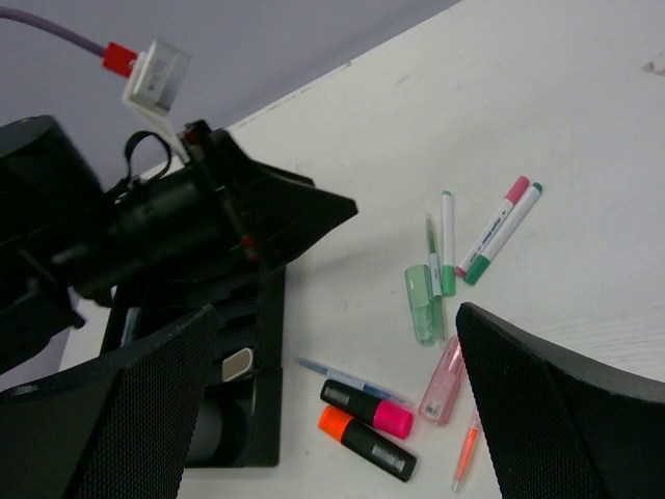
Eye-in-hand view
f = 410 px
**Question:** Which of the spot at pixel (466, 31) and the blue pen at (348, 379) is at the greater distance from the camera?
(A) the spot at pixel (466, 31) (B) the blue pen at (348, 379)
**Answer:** (A) the spot at pixel (466, 31)

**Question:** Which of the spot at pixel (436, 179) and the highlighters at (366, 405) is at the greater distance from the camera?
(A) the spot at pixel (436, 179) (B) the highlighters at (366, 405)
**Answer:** (A) the spot at pixel (436, 179)

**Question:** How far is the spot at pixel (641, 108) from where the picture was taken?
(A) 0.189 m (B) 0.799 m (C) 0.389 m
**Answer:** (C) 0.389 m

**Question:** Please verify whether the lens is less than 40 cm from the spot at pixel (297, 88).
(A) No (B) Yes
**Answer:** (A) No

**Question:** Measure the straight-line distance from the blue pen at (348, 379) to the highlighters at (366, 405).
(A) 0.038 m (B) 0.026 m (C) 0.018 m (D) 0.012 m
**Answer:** (A) 0.038 m

